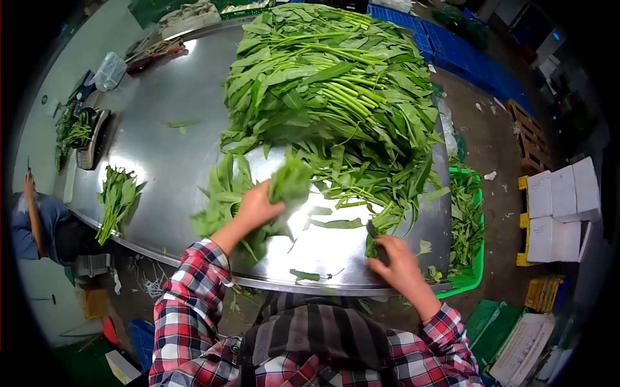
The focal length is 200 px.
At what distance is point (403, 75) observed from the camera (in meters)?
0.342

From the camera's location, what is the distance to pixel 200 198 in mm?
504

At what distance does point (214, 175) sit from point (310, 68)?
327mm

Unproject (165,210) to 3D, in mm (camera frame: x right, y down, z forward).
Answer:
(-471, 52, 502)

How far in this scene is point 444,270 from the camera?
0.458 meters

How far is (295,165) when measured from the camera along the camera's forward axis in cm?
39.4

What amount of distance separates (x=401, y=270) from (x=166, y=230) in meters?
0.644

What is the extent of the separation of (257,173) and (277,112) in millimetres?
198

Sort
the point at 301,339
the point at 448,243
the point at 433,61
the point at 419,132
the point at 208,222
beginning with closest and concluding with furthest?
the point at 301,339 → the point at 419,132 → the point at 208,222 → the point at 448,243 → the point at 433,61

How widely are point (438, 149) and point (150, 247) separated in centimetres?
97.6

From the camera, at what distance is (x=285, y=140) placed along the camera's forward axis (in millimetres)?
527

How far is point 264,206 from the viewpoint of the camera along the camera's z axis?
391mm

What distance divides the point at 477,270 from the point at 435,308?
2.249 ft

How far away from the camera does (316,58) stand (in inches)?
13.34

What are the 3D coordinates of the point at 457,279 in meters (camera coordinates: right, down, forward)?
(0.710, 0.422, 0.723)

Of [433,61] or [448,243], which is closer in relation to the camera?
[448,243]

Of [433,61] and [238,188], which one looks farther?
[433,61]

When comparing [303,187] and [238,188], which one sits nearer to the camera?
[303,187]

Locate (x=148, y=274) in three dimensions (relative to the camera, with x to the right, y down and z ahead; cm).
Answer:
(-136.7, 66.4, 111.3)

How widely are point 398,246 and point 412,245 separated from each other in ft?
0.531

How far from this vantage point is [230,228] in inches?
14.01

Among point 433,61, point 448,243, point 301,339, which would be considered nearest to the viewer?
point 301,339

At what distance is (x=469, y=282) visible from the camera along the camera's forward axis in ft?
2.161
